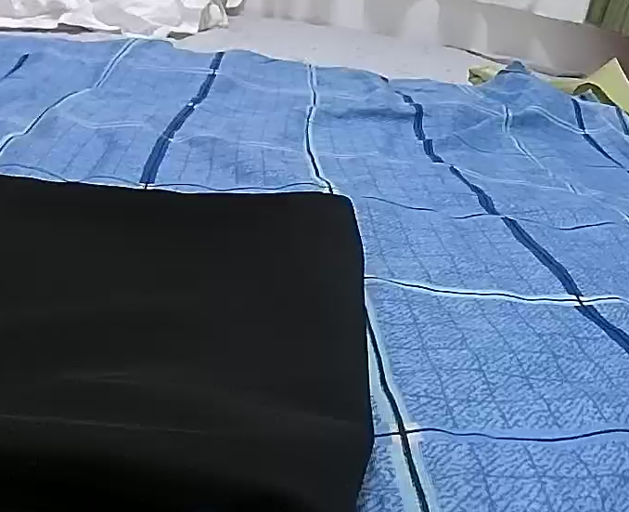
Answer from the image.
Find the distance between pixel <591, 264> and the camera. Measure in centimetres.
=> The camera is separated from pixel <591, 264> by 32.6 cm.
Can you tell me which is farther away, pixel <536, 439> or pixel <420, 316>?
=> Of the two, pixel <536, 439> and pixel <420, 316>, the farther is pixel <420, 316>.
Pixel <611, 203> or pixel <152, 490>, farther from camera?
=> Of pixel <611, 203> and pixel <152, 490>, the one sitting further away is pixel <611, 203>.
Pixel <574, 66> further away than pixel <353, 165>? True or false?
=> true
How far does pixel <420, 316> sit from pixel <611, 203> in centimetres?
=> distance from pixel <611, 203> to pixel <420, 316> is roughly 26.7 cm
